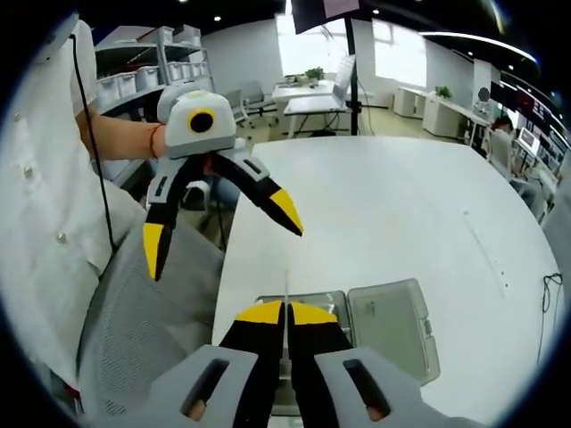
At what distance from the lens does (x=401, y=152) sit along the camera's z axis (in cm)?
56.9

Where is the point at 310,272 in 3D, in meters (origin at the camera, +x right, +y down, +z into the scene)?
(0.041, 0.089, 0.300)

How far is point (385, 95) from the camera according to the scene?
3543 millimetres

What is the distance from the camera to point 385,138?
2.163 feet

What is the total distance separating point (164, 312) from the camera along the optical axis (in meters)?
0.211

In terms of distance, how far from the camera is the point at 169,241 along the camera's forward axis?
0.147m

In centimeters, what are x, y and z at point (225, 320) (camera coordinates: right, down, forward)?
(-9.4, 15.9, 25.1)

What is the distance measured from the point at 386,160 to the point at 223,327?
2.046 feet

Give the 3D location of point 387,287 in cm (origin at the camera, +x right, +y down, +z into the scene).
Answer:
(14.4, 9.8, 22.7)

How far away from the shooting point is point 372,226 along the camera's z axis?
0.350 meters

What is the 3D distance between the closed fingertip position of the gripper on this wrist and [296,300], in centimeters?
11.3

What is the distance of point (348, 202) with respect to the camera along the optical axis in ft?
1.336

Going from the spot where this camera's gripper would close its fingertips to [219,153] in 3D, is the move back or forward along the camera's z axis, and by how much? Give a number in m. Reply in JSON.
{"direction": "forward", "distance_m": 0.071}

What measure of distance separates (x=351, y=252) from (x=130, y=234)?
14.06 inches

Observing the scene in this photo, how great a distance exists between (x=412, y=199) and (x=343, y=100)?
537 mm

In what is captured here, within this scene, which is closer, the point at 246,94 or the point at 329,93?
the point at 329,93

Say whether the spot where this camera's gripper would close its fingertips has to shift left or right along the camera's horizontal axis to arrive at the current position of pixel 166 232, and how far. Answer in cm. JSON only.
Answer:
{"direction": "left", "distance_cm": 10.7}

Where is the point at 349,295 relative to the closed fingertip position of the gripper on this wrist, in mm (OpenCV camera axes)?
(79, 40, 99)

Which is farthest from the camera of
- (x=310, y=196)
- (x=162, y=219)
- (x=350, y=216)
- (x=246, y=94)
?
(x=246, y=94)

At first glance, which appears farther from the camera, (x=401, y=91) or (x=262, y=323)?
(x=401, y=91)

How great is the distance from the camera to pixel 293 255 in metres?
0.329

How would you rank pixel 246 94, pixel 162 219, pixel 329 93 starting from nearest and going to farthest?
pixel 162 219 < pixel 329 93 < pixel 246 94

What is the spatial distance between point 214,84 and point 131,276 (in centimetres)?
425.3

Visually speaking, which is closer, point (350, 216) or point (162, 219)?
point (162, 219)

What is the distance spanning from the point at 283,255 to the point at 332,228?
0.110 m

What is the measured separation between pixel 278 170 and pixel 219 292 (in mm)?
376

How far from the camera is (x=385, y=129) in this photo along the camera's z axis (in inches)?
105.16
